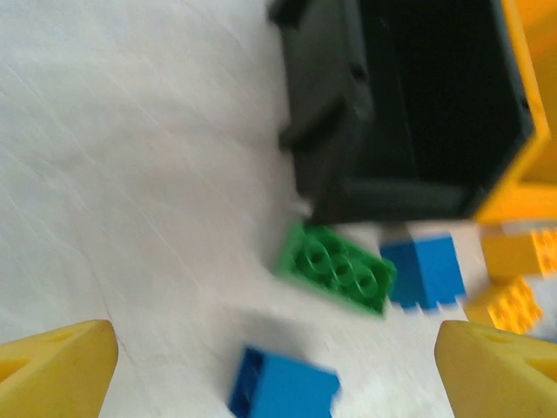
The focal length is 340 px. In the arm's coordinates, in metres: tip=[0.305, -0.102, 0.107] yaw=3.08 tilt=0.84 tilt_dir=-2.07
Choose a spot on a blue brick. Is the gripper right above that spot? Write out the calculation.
Blue brick: at (277, 387)
Where the gripper would land: (200, 326)
Error right in the picture ≈ 0.028 m
Error up in the picture ≈ -0.025 m
Picture right, in the arm's axes = (cos(yaw), sin(yaw)) = (cos(3.08), sin(3.08)) = (-0.998, 0.062)
Picture up, in the arm's axes = (-sin(yaw), cos(yaw)) = (-0.062, -0.998)
Move = error right * picture right + error up * picture up = 0.028 * (-0.998, 0.062) + (-0.025) * (-0.062, -0.998) = (-0.026, 0.027) m
Target = tip + move = (0.305, -0.102) + (-0.026, 0.027) = (0.279, -0.075) m
Distance to move = sqrt((-0.026)^2 + 0.027^2) = 0.037 m
Lined up (within 0.02 m)? 0.037 >= 0.02, so no
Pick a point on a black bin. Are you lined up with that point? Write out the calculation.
Black bin: at (411, 122)
Where the gripper would land: (200, 326)
Error right in the picture ≈ 0.147 m
Error up in the picture ≈ 0.140 m
Picture right, in the arm's axes = (cos(yaw), sin(yaw)) = (cos(3.08), sin(3.08)) = (-0.998, 0.062)
Picture up, in the arm's axes = (-sin(yaw), cos(yaw)) = (-0.062, -0.998)
Move = error right * picture right + error up * picture up = 0.147 * (-0.998, 0.062) + 0.140 * (-0.062, -0.998) = (-0.155, -0.131) m
Target = tip + move = (0.305, -0.102) + (-0.155, -0.131) = (0.150, -0.233) m
Distance to move = sqrt((-0.155)^2 + (-0.131)^2) = 0.203 m
Lined up (within 0.02 m)? 0.203 >= 0.02, so no
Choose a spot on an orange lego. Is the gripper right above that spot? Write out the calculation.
Orange lego: at (511, 256)
Where the gripper would land: (200, 326)
Error right in the picture ≈ 0.217 m
Error up in the picture ≈ 0.041 m
Picture right, in the arm's axes = (cos(yaw), sin(yaw)) = (cos(3.08), sin(3.08)) = (-0.998, 0.062)
Picture up, in the arm's axes = (-sin(yaw), cos(yaw)) = (-0.062, -0.998)
Move = error right * picture right + error up * picture up = 0.217 * (-0.998, 0.062) + 0.041 * (-0.062, -0.998) = (-0.219, -0.027) m
Target = tip + move = (0.305, -0.102) + (-0.219, -0.027) = (0.086, -0.129) m
Distance to move = sqrt((-0.219)^2 + (-0.027)^2) = 0.221 m
Lined up (within 0.02 m)? 0.221 >= 0.02, so no
